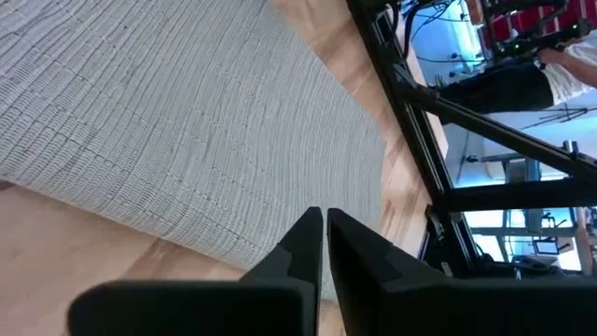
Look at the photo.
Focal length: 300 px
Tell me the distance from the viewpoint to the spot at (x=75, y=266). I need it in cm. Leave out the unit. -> 16
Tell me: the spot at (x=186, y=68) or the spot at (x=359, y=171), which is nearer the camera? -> spot at (x=186, y=68)
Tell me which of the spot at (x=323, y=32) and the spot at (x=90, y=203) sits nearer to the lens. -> spot at (x=90, y=203)
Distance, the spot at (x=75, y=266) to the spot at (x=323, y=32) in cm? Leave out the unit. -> 32
